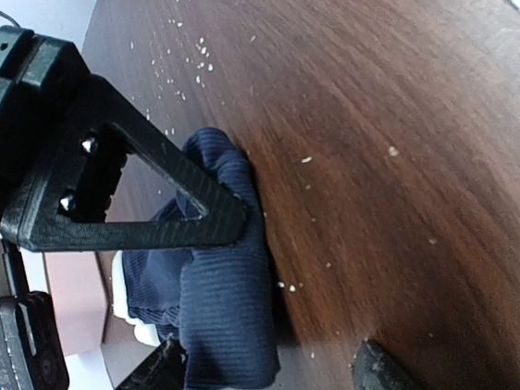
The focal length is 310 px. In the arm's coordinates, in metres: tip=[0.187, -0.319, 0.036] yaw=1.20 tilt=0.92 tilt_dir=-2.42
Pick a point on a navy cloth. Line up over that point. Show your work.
Navy cloth: at (206, 297)
Where the gripper would land: (273, 356)
Error right in the picture ≈ -0.024 m
Error up in the picture ≈ 0.017 m
Picture right, in the arm's axes = (cos(yaw), sin(yaw)) = (cos(1.20), sin(1.20)) = (0.362, 0.932)
Picture up, in the arm's axes = (-sin(yaw), cos(yaw)) = (-0.932, 0.362)
Move = error right × picture right + error up × picture up = -0.024 × (0.362, 0.932) + 0.017 × (-0.932, 0.362) = (-0.025, -0.016) m
Target = tip + move = (0.187, -0.319) + (-0.025, -0.016) = (0.162, -0.335) m
Length of the move = √((-0.025)² + (-0.016)²) = 0.030 m
Lined up to begin with (within 0.02 m)? 0.030 ≥ 0.02, so no
